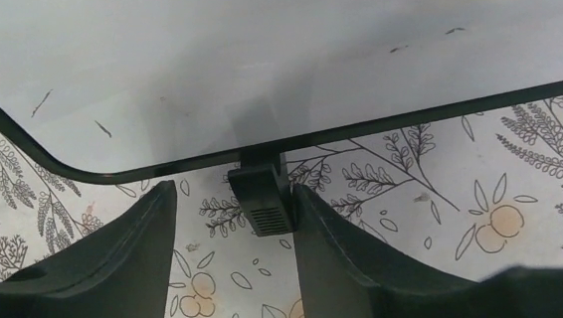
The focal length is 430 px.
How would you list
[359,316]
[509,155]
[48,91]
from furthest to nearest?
[509,155] > [48,91] > [359,316]

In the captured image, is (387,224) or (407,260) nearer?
(407,260)

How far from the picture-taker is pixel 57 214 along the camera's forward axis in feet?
0.537

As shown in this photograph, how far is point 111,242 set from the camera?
0.089 metres

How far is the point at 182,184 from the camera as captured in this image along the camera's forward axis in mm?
159

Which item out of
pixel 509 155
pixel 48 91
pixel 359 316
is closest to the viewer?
pixel 359 316

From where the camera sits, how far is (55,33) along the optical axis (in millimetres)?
93

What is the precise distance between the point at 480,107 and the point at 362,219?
5.4 centimetres

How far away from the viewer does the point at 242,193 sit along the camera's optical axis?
0.137 meters

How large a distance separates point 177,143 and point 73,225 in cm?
5.9

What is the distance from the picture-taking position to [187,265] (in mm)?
159

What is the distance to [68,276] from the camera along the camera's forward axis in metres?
0.070

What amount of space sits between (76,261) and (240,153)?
0.263 feet

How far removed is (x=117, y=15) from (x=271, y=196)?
7.2cm

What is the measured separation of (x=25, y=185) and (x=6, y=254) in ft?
0.098

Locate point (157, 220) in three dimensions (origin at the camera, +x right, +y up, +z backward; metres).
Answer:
(-0.033, -0.016, -0.111)

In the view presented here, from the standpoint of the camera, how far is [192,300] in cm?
15.9

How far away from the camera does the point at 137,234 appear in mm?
95

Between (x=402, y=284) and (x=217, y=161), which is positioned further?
(x=217, y=161)

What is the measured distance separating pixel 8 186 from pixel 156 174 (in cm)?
6.5

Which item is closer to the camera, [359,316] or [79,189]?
[359,316]

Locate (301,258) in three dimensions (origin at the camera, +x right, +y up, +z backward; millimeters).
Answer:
(6, -30, -129)

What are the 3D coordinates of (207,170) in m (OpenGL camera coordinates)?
(-0.028, -0.004, -0.158)
